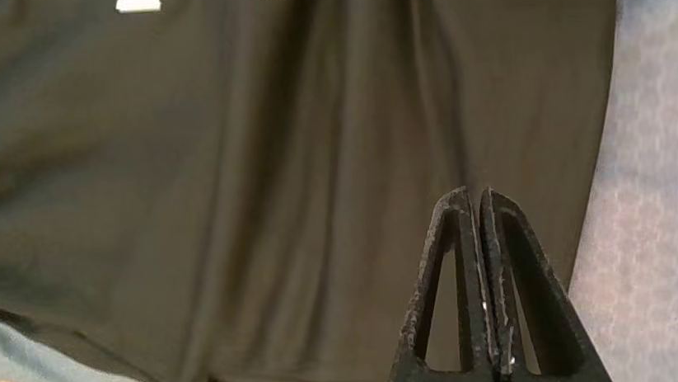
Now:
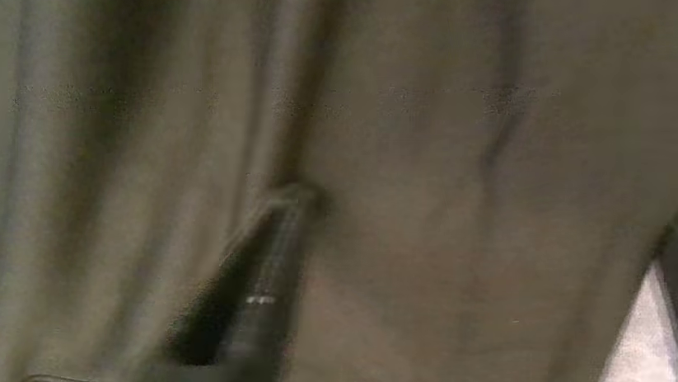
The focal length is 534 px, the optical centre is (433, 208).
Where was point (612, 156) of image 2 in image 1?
[531, 210]
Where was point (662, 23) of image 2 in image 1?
[545, 133]
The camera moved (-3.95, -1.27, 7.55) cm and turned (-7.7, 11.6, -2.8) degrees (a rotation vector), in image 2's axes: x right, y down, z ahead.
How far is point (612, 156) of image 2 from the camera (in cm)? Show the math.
Same point in image 1: (531, 210)
Lens distortion: small
With the camera's turn undone = (531, 210) rotated by (7.7, -11.6, 2.8) degrees = (424, 140)
Shift in x = 424 - 612 = -188 px
Pixels from centre = 424 - 433 = -9 px
Depth = (focal length · move right - pixels from centre · move ahead) / shift = (534 · (-3.95) - (-9) · 7.55) / (-188) = (-2109.3 - (-67.95)) / (-188) = -2041.35 / (-188) = 10.9 cm
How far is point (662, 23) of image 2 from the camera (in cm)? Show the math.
Same point in image 1: (545, 133)
Lens distortion: small
With the camera's turn undone = (545, 133) rotated by (7.7, -11.6, 2.8) degrees = (442, 63)
Shift in x = 442 - 662 = -220 px
Pixels from centre = 442 - 433 = 9 px
Depth = (focal length · move right - pixels from centre · move ahead) / shift = (534 · (-3.95) - 9 · 7.55) / (-220) = (-2109.3 - 67.95) / (-220) = -2177.25 / (-220) = 9.9 cm
